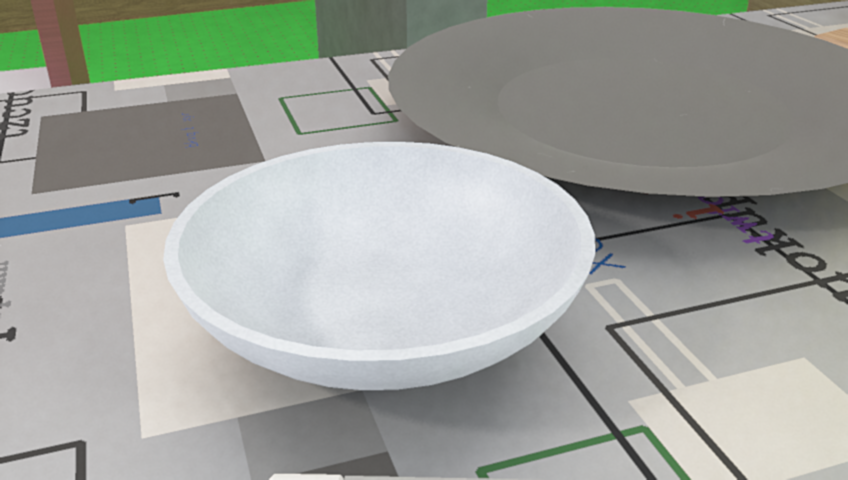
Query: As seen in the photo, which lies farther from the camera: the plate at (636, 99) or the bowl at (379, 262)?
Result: The plate.
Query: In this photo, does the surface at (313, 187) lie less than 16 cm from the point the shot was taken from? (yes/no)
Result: No.
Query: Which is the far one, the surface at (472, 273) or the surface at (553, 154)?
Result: The surface at (553, 154).
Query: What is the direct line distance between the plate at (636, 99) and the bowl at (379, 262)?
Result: ~14.6 cm.
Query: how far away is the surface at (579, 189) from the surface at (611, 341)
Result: ~7.7 cm.
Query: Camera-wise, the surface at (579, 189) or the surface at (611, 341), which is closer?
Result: The surface at (611, 341).
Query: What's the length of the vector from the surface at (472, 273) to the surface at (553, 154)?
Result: ~6.3 cm.
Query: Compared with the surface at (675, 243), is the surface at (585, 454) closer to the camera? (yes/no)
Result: Yes.
